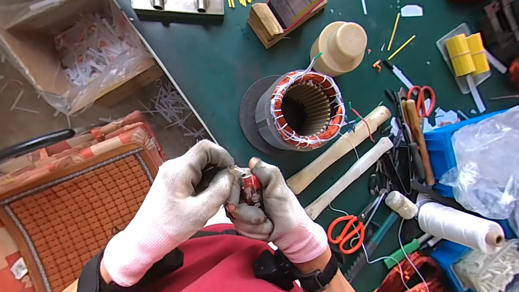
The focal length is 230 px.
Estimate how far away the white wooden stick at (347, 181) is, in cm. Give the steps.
Edges: (309, 214), (390, 139)
True size: about 29.6 cm
Size in pixels = sqrt((390 - 309)^2 + (214 - 139)^2) = 110 px
Distance = focal length * true size / size in pixels = 230 * 29.6 / 110 = 61.9 cm
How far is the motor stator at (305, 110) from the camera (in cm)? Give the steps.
Edges: (255, 110), (345, 110)
True size: about 19.8 cm
Size in pixels = 345 - 255 = 90 px
Distance = focal length * true size / size in pixels = 230 * 19.8 / 90 = 50.6 cm
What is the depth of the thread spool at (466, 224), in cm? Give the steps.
Edges: (418, 214), (504, 242)
True size: about 23.7 cm
Size in pixels = sqrt((504 - 418)^2 + (242 - 214)^2) = 90 px
Distance = focal length * true size / size in pixels = 230 * 23.7 / 90 = 60.6 cm
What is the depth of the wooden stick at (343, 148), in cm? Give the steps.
Edges: (291, 188), (388, 109)
True size: about 32.6 cm
Size in pixels = sqrt((388 - 291)^2 + (188 - 109)^2) = 125 px
Distance = focal length * true size / size in pixels = 230 * 32.6 / 125 = 60.0 cm
